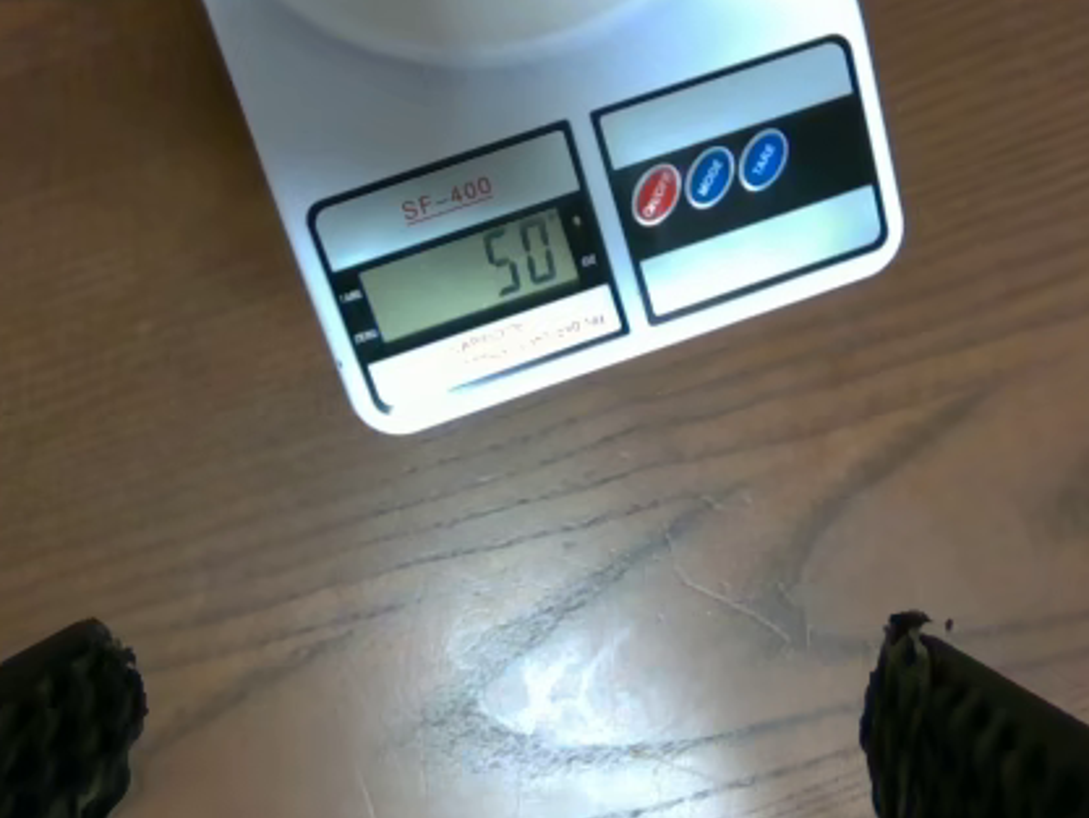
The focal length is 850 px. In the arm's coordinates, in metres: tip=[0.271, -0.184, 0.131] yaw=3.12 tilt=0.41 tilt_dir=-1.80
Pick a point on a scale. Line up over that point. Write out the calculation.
Scale: at (575, 158)
Where the gripper would land: (461, 478)
Offset right in the image ~ 0.026 m
Offset up in the image ~ 0.083 m
Image right, in the arm's axes = (cos(yaw), sin(yaw)) = (cos(3.12), sin(3.12)) = (-1.000, 0.022)
Image up, in the arm's axes = (-sin(yaw), cos(yaw)) = (-0.022, -1.000)
Move = offset right * image right + offset up * image up = 0.026 * (-1.000, 0.022) + 0.083 * (-0.022, -1.000) = (-0.028, -0.082) m
Target = tip + move = (0.271, -0.184) + (-0.028, -0.082) = (0.243, -0.266) m
Distance to move = sqrt((-0.028)**2 + (-0.082)**2) = 0.087 m
Lined up already (within 0.02 m)? 0.087 >= 0.02, so no
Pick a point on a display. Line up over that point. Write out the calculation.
Display: at (507, 262)
Where the gripper would land: (461, 478)
Offset right in the image ~ 0.011 m
Offset up in the image ~ 0.057 m
Image right, in the arm's axes = (cos(yaw), sin(yaw)) = (cos(3.12), sin(3.12)) = (-1.000, 0.022)
Image up, in the arm's axes = (-sin(yaw), cos(yaw)) = (-0.022, -1.000)
Move = offset right * image right + offset up * image up = 0.011 * (-1.000, 0.022) + 0.057 * (-0.022, -1.000) = (-0.012, -0.057) m
Target = tip + move = (0.271, -0.184) + (-0.012, -0.057) = (0.259, -0.241) m
Distance to move = sqrt((-0.012)**2 + (-0.057)**2) = 0.058 m
Lined up already (within 0.02 m)? 0.058 >= 0.02, so no
